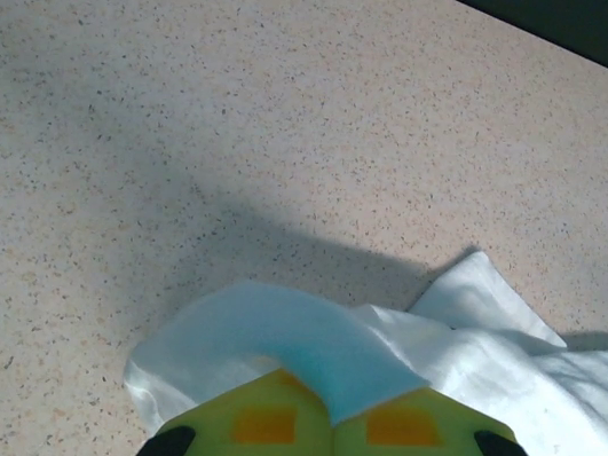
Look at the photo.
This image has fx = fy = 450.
### Could you tell me how far apart pixel x=487, y=277 and pixel x=195, y=126 really are? Tell me briefly.
Around 30.2cm, point to point.

### How far from the camera would you say pixel x=487, y=277 is? Tell me briefly.
Maybe 42.1cm.

### Say the depth of pixel x=352, y=237. Tell me briefly.
Looks like 39.1cm.

### Depth estimate for pixel x=579, y=410, please. Tell me briefly.
Its depth is about 33.2cm.

### For this image, is the camera closer to pixel x=293, y=28 or not, when compared with pixel x=195, y=126? (yes/no)
no

### Any idea how far pixel x=352, y=237 is from pixel x=579, y=410? Tell me briefly.
Around 22.3cm, point to point.

### For my depth test, please say which of pixel x=582, y=408 and pixel x=473, y=291 is the farther object. Tell me briefly.
Pixel x=473, y=291 is the more distant one.

### how far pixel x=293, y=28 from pixel x=473, y=291
Tell me briefly.
It's about 30.9cm.

